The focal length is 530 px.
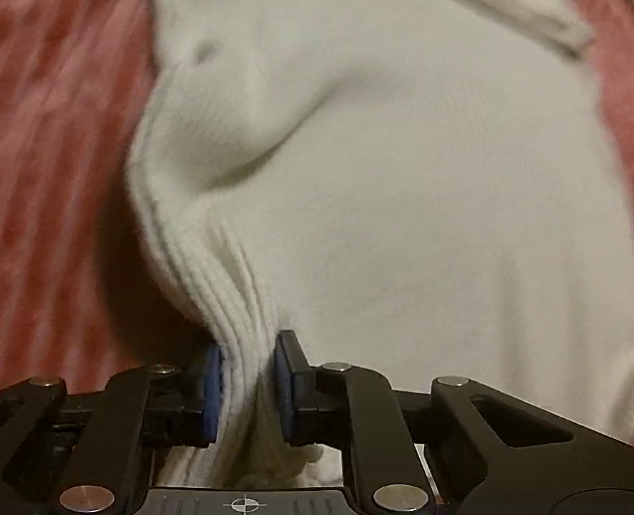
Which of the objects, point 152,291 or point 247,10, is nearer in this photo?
point 152,291

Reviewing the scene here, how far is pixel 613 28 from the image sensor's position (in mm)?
562

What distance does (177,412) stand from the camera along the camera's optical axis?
9.4 cm

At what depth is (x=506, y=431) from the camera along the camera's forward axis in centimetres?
8.9

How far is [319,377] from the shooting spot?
111 millimetres

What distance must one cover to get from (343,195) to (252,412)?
0.389ft

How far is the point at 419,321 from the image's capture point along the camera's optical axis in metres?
0.24

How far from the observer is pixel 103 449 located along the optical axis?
0.07 metres

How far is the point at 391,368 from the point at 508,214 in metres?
0.12

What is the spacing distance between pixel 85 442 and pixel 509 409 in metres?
0.07

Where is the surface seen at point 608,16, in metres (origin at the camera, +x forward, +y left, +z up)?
(0.572, -0.396, 0.302)

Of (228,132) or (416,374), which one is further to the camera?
(416,374)

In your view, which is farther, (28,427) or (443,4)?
(443,4)

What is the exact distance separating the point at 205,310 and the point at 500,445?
0.09 meters

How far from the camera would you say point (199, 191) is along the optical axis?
17.0 centimetres

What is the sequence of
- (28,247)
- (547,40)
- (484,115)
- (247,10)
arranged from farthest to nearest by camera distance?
(547,40) → (484,115) → (247,10) → (28,247)

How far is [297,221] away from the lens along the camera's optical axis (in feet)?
0.69

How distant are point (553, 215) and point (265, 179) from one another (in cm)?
20.1

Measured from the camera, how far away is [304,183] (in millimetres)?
219

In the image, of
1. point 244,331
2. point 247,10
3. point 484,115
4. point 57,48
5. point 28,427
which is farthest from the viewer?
point 484,115

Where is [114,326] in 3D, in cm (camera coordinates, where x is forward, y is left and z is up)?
(17.2, 6.8, -2.5)

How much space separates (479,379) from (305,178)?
0.431 ft

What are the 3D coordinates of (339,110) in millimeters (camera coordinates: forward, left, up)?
(239, -11, 67)
